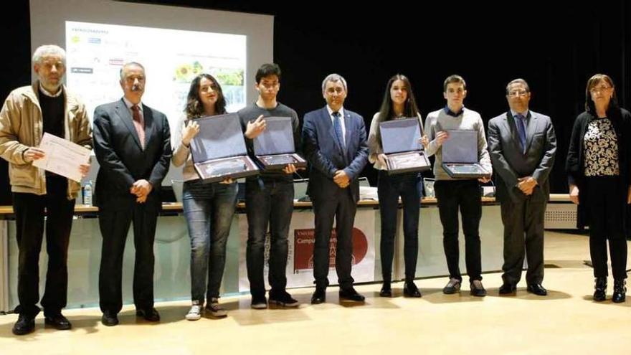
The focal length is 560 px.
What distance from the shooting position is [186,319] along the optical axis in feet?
10.9

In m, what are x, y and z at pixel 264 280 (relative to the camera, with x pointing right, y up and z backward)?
(-0.38, -0.77, -4.18)

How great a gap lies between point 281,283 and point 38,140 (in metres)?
1.67

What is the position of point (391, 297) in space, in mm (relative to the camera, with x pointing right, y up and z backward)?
(528, -832, -3887)

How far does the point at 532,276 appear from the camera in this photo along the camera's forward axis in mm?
4012

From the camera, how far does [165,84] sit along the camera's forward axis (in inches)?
229

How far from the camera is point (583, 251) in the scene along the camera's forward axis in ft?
20.7

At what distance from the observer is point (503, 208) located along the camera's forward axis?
13.2 feet

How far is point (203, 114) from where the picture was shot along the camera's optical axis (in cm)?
337

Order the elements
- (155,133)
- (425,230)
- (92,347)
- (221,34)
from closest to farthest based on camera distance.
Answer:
(92,347) → (155,133) → (425,230) → (221,34)

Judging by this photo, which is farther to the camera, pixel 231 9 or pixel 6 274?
pixel 231 9

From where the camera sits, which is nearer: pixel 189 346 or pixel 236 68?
pixel 189 346

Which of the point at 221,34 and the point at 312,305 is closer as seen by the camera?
the point at 312,305

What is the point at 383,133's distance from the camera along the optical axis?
3.73 m

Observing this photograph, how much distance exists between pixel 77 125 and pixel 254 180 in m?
1.05

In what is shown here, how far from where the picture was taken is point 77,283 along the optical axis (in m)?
3.70

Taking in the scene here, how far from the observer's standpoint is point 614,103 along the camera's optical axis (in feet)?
12.2

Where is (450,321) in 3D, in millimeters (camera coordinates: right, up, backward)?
(777, -828, -3232)

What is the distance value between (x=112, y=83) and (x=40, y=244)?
292 cm

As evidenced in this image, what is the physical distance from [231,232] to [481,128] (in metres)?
1.92

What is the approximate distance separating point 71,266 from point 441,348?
2425mm

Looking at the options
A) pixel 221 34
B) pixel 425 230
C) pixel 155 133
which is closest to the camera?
pixel 155 133

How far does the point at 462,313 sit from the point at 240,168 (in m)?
1.60
